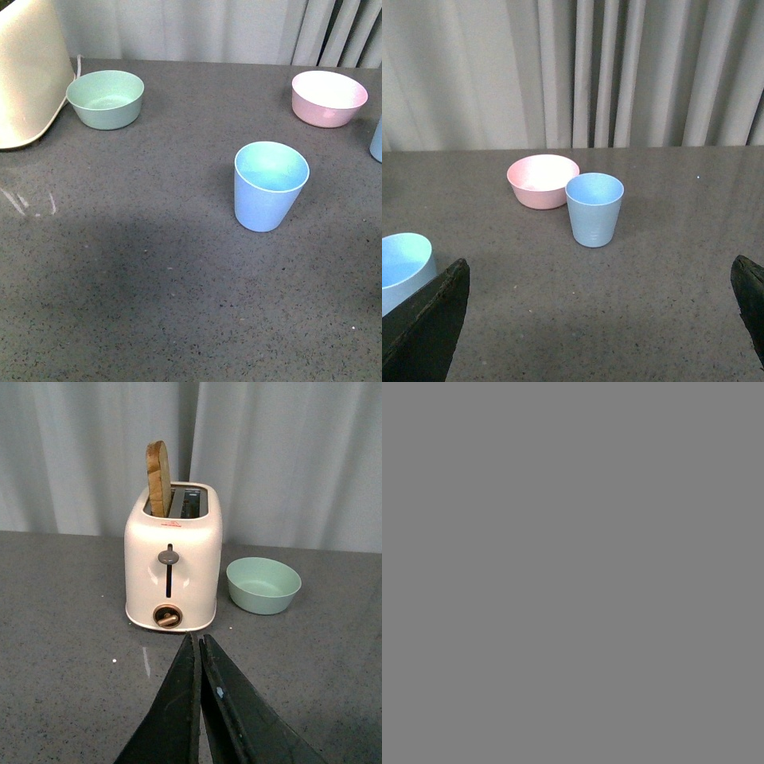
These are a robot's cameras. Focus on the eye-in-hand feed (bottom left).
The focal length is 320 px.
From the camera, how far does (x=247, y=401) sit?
57.9 centimetres

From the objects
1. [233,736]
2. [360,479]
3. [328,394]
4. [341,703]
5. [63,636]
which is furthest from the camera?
[360,479]

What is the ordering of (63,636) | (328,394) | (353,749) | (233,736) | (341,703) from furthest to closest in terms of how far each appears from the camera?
(328,394) > (63,636) > (341,703) > (353,749) > (233,736)

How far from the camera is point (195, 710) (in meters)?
0.067

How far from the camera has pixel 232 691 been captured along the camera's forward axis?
0.072m

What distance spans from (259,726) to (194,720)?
1.3cm

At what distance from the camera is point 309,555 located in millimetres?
716

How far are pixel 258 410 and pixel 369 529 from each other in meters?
0.352

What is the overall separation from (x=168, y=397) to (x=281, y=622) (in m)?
0.426

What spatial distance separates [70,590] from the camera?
0.533 m

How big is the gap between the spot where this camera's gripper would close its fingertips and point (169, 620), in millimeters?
314

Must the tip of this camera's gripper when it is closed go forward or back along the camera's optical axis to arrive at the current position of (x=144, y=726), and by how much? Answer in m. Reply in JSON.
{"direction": "back", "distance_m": 0.040}

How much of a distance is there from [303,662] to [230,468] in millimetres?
399

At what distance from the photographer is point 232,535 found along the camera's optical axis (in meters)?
0.736

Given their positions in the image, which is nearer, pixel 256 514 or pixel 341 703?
pixel 341 703

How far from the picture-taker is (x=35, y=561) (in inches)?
24.06

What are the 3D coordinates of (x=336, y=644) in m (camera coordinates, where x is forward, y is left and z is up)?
(0.463, -0.206, -0.101)

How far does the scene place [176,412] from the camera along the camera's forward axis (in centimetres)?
57.5

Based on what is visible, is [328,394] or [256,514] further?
[256,514]

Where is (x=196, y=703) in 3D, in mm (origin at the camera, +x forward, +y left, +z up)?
(69, -1, -29)

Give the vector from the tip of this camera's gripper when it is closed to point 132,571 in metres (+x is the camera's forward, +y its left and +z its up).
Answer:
(0.300, 0.076, 0.024)

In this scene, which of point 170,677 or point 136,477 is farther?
point 136,477

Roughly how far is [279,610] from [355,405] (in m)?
0.394

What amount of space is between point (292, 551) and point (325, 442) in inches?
8.92

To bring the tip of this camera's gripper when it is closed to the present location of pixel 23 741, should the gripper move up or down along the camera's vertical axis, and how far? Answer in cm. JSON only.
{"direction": "down", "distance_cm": 14.6}

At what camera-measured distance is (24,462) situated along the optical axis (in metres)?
0.650

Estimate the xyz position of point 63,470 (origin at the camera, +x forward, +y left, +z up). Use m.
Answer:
(0.640, 0.264, 0.212)
